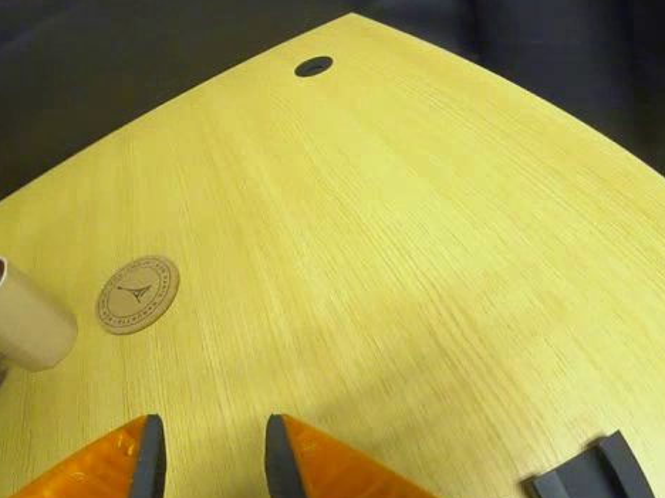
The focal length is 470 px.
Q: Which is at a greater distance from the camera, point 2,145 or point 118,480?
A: Point 2,145 lies farther out.
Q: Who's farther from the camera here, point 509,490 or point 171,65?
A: My answer is point 171,65.
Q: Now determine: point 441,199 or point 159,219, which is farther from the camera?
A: Point 159,219.
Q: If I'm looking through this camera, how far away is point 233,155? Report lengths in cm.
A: Estimated at 49.5 cm.
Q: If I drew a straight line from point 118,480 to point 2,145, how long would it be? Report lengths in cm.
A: Estimated: 68.7 cm.
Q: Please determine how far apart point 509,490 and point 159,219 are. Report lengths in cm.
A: Approximately 42.2 cm.
